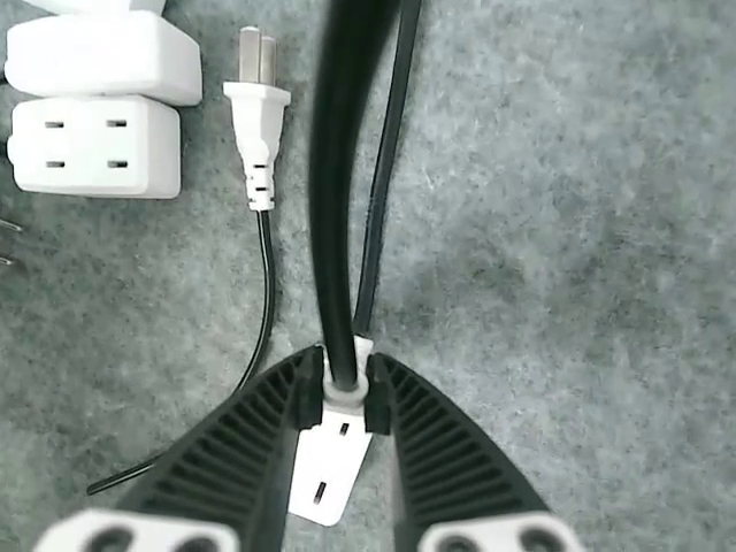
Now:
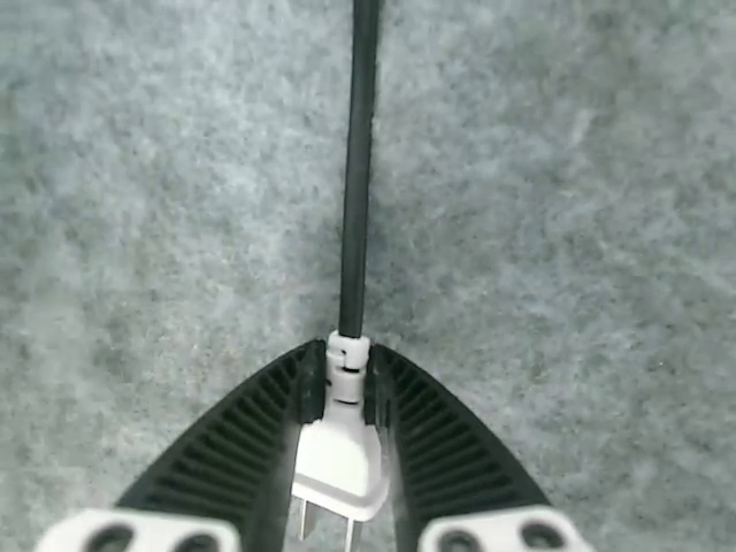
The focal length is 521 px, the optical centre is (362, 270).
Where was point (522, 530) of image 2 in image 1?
on the gripper
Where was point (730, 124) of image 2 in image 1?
out of view
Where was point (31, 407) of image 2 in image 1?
[463, 281]
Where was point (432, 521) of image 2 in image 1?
on the gripper
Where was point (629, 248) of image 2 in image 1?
out of view
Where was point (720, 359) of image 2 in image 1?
out of view
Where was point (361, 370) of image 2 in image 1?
moved
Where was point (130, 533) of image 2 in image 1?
on the gripper
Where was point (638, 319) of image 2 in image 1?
out of view
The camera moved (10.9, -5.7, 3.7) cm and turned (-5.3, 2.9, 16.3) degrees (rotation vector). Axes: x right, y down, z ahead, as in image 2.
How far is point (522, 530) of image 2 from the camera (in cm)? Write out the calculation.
Same point in image 1: it moves with the camera, so can't triangulate
Estimated depth ≈ 7.3 cm
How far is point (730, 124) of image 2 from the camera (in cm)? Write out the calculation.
Same point in image 1: out of view, so can't triangulate
Estimated depth ≈ 11.6 cm
